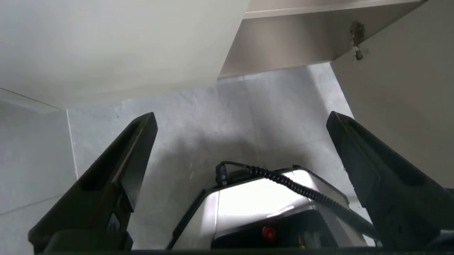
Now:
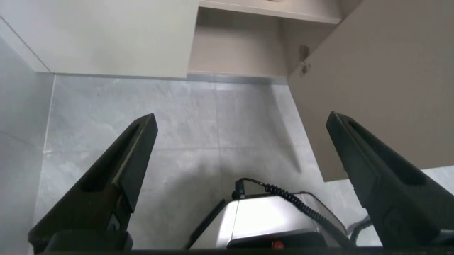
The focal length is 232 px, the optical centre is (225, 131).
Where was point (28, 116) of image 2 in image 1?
[54, 166]
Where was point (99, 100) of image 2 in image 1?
[121, 123]
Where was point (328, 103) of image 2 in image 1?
[395, 100]
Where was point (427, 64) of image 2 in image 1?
out of view
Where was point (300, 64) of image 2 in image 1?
[353, 48]
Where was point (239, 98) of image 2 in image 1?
[274, 90]
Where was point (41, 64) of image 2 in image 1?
[47, 105]
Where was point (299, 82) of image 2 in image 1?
[351, 69]
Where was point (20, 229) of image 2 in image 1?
out of view
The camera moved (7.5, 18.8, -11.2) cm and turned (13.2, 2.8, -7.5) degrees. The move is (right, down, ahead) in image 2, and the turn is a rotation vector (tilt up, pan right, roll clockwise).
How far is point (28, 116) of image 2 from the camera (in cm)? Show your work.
Same point in image 1: (54, 166)
Lens distortion: small
With the camera's turn undone = (54, 166) rotated by (-13.2, -2.8, 7.5) degrees = (19, 200)
Disparity in y = 200 - 116 = 84 px
Pixels from centre = 200 - 131 = 69 px
Depth = (focal length * move down - pixels from centre * move ahead) / disparity = (232 * 18.8 - 69 * (-11.2)) / 84 = (4361.6 - (-772.8)) / 84 = 5134.4 / 84 = 61.1 cm
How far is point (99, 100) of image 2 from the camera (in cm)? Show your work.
Same point in image 1: (121, 123)
Lens distortion: small
With the camera's turn undone = (121, 123) rotated by (-13.2, -2.8, 7.5) degrees = (104, 162)
Disparity in y = 162 - 100 = 62 px
Pixels from centre = 162 - 131 = 31 px
Depth = (focal length * move down - pixels from centre * move ahead) / disparity = (232 * 18.8 - 31 * (-11.2)) / 62 = (4361.6 - (-347.2)) / 62 = 4708.8 / 62 = 75.9 cm
